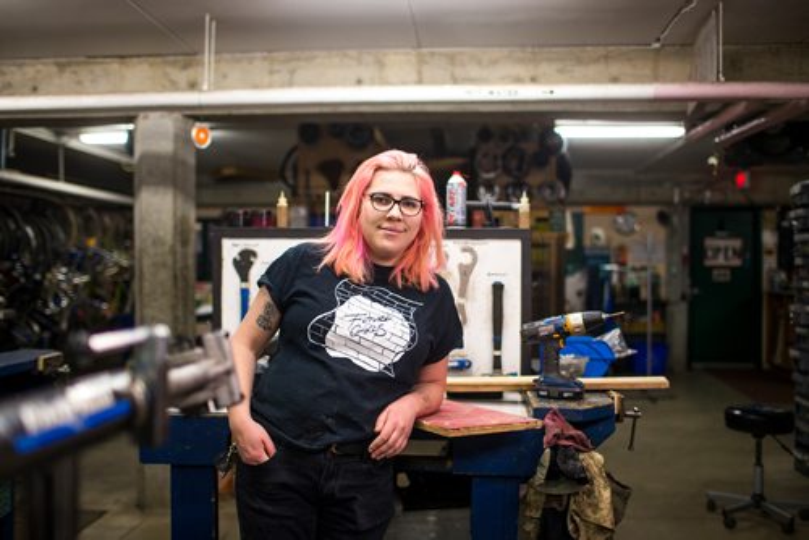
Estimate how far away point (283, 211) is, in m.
2.87
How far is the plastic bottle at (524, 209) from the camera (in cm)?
271.9
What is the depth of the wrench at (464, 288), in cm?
263.3
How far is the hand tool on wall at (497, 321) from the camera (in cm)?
262.1
